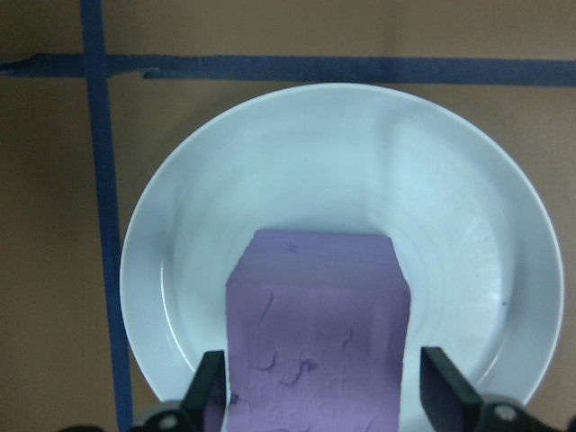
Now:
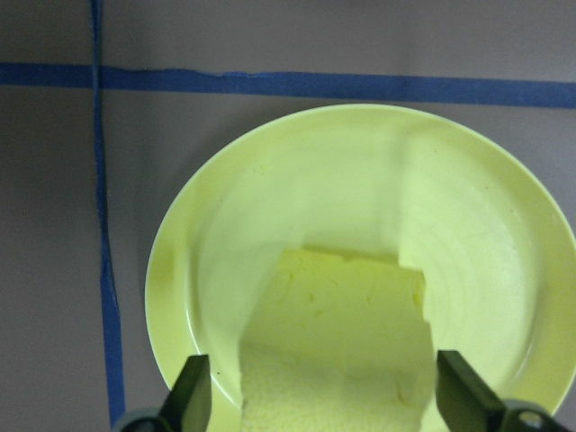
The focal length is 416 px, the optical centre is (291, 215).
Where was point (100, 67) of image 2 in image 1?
out of view
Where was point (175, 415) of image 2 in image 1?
on the gripper
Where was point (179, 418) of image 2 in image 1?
on the gripper
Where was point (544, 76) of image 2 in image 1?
out of view
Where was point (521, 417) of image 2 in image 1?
on the gripper
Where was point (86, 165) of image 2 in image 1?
out of view
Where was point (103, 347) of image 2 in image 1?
out of view
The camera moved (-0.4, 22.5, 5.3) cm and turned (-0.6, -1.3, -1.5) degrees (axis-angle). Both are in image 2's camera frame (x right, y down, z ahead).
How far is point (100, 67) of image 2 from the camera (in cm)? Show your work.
In image 1: out of view, so can't triangulate
Depth by eye ≈ 19.3 cm
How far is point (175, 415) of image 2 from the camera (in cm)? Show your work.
In image 1: it moves with the camera, so can't triangulate
Depth by eye ≈ 11.6 cm
